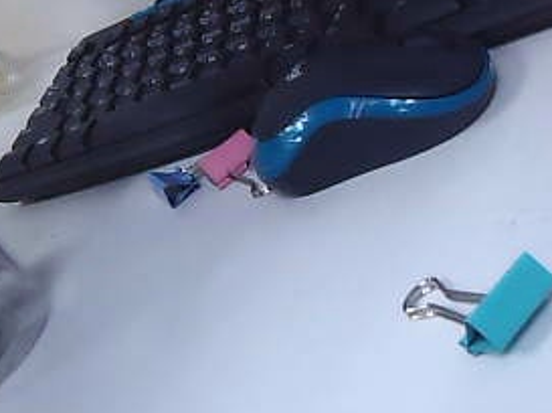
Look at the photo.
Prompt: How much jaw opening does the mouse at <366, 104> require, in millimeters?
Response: 48 mm

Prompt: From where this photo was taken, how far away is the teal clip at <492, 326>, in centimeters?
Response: 23.0 cm

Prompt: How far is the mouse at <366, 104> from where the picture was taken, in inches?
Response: 12.8 in

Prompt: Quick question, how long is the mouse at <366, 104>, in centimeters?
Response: 9.1 cm

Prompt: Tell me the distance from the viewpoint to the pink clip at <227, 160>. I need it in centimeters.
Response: 40.3 cm

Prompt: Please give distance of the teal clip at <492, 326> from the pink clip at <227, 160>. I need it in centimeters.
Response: 21.1 cm

